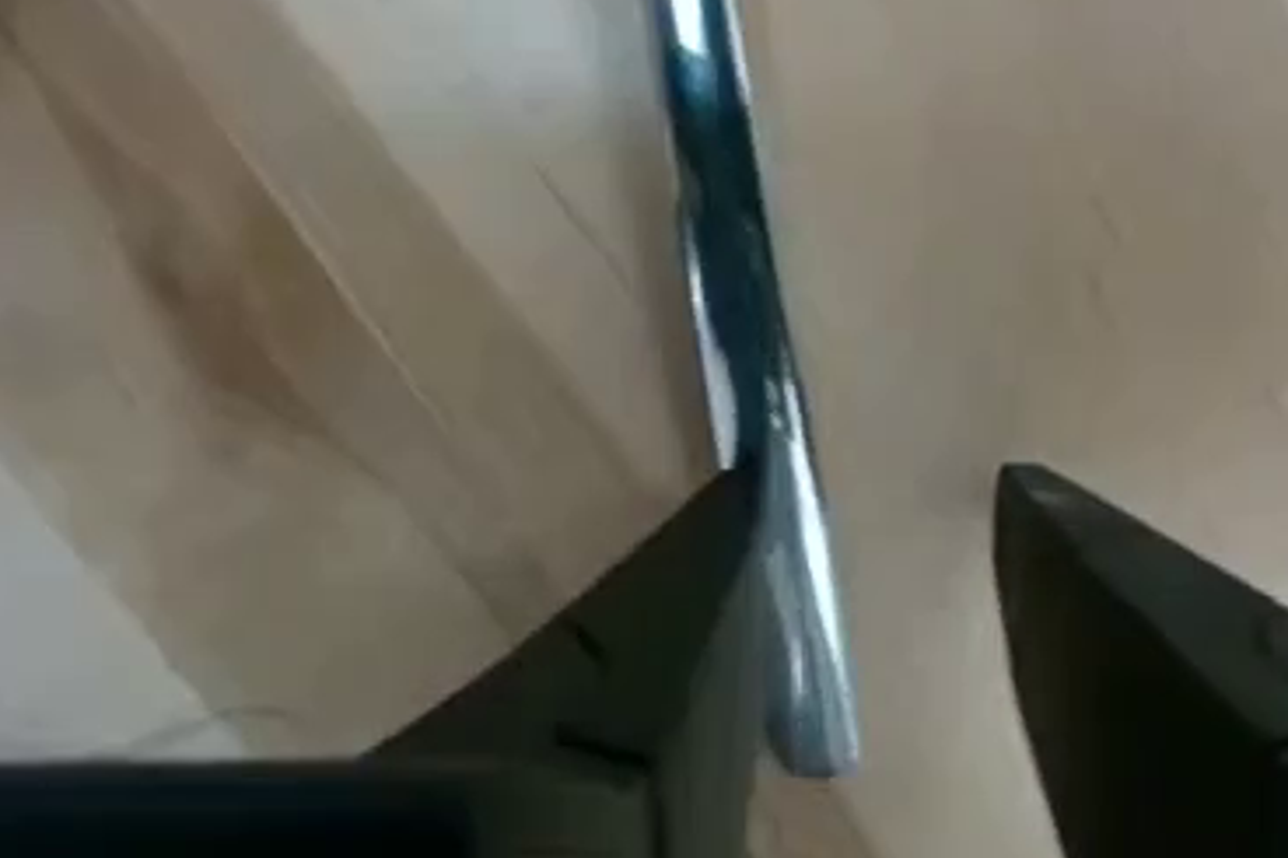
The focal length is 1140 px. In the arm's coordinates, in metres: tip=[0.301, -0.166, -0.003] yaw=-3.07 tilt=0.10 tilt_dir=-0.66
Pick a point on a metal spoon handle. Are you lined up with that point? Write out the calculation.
Metal spoon handle: pixel (726, 239)
Where the gripper would land: (904, 498)
Gap right in the picture ≈ -0.018 m
Gap up in the picture ≈ 0.027 m
Picture right, in the arm's axes = (cos(yaw), sin(yaw)) = (cos(-3.07), sin(-3.07)) = (-0.997, -0.072)
Picture up, in the arm's axes = (-sin(yaw), cos(yaw)) = (0.072, -0.997)
Move = gap right · picture right + gap up · picture up = -0.018 · (-0.997, -0.072) + 0.027 · (0.072, -0.997) = (0.020, -0.026) m
New position = tip + move = (0.301, -0.166) + (0.020, -0.026) = (0.321, -0.192) m
Distance to move = √(0.020² + (-0.026)²) = 0.033 m
Lined up (within 0.02 m)? 0.033 ≥ 0.02, so no
